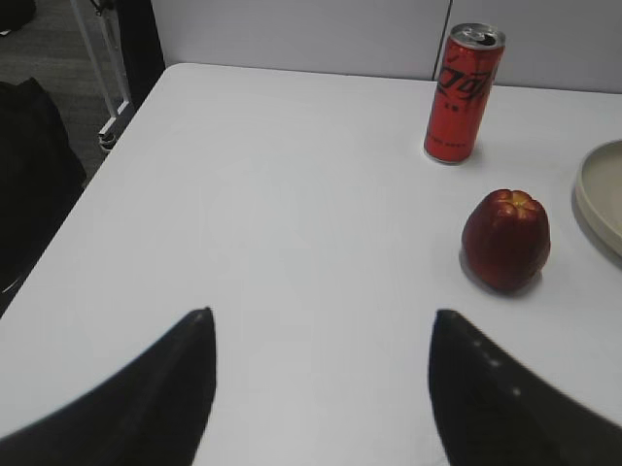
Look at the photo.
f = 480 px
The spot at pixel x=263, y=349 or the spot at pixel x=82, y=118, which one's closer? the spot at pixel x=263, y=349
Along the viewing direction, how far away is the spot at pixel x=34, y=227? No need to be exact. approximately 1206 millimeters
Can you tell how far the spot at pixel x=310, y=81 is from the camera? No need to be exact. approximately 666 millimeters
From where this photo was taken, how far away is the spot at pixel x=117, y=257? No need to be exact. approximately 445 millimeters
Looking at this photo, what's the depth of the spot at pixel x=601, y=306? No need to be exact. approximately 396 millimeters
